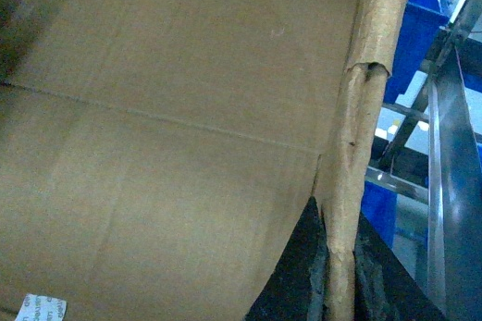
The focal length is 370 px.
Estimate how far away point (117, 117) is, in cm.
27.7
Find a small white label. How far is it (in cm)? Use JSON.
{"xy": [39, 306], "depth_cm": 23.6}
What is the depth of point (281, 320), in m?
0.06
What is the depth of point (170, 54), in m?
0.30
